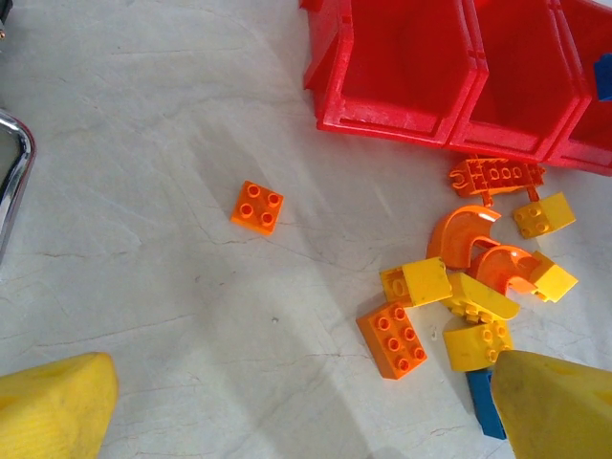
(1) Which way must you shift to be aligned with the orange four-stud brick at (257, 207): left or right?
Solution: left
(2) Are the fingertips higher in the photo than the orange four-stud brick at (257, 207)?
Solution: no
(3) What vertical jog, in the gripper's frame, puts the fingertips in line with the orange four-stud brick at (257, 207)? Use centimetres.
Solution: 3.1 cm down
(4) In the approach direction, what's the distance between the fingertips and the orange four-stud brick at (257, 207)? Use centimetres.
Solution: 18.4 cm
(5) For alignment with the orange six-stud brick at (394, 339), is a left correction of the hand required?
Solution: no
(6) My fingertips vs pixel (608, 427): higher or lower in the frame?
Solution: higher
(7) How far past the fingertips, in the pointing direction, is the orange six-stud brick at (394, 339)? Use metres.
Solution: 0.140 m
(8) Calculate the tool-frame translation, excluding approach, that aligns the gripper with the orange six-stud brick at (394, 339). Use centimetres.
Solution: 6.7 cm right / 11.7 cm down
